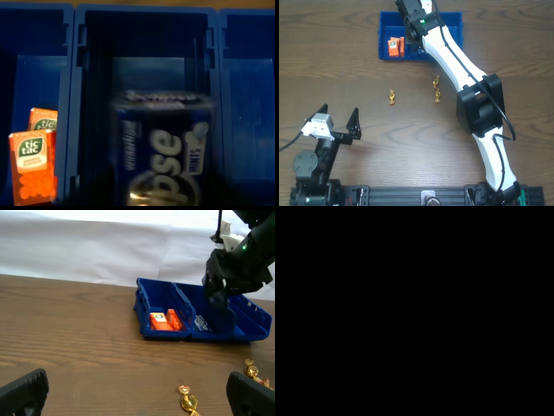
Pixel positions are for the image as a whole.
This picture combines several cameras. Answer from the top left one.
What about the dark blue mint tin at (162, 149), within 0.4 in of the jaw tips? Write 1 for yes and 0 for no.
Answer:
0
